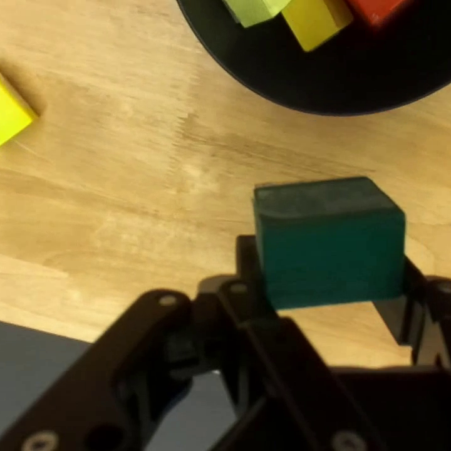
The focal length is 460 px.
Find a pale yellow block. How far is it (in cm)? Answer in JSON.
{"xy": [318, 17], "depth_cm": 24.1}
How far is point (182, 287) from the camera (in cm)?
37.0
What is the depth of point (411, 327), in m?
0.135
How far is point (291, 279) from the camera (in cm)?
13.1
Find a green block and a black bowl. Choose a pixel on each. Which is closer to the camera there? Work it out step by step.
Green block: at (329, 223), depth ~ 12.6 cm
Black bowl: at (371, 71), depth ~ 24.0 cm
Comparison: 12.6 < 24.0
Closer: green block
